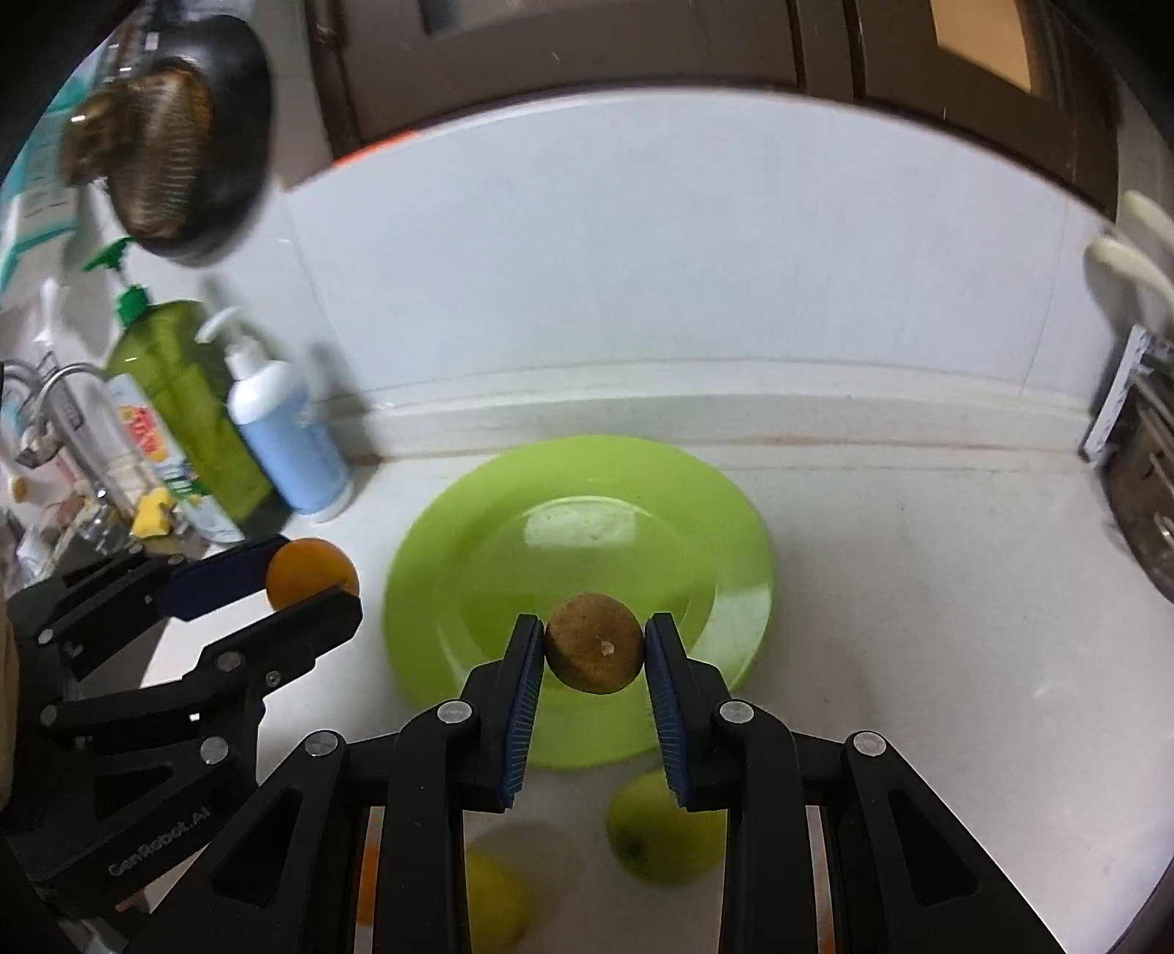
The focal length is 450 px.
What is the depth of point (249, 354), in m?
0.229
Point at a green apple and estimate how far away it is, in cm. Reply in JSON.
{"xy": [662, 842], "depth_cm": 12.2}
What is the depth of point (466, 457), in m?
0.354
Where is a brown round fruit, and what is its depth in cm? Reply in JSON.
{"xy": [593, 634], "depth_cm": 11.1}
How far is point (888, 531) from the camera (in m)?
0.248
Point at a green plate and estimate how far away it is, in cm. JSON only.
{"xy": [637, 521], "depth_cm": 27.4}
